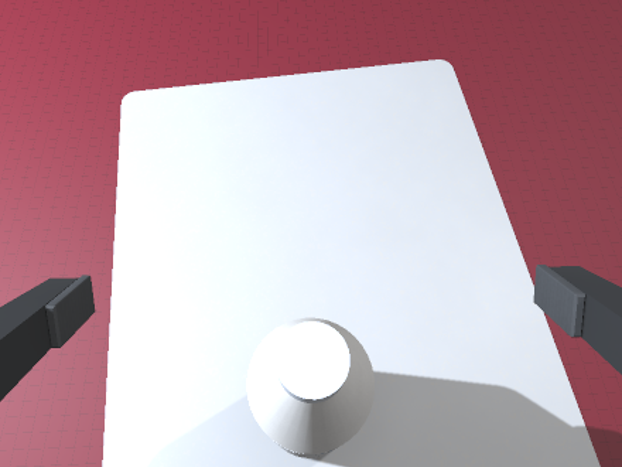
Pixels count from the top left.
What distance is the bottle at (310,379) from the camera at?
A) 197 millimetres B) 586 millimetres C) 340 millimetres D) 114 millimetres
A)
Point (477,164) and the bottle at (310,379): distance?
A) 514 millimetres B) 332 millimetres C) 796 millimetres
B)
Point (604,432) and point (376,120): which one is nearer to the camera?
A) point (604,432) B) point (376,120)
A)
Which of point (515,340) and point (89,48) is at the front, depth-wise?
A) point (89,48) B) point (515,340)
B)
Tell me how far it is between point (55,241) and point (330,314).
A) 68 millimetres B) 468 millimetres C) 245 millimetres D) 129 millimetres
C)
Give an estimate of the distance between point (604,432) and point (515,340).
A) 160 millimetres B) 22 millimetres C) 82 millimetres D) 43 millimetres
C)
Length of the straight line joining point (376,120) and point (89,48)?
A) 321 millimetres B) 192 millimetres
A)
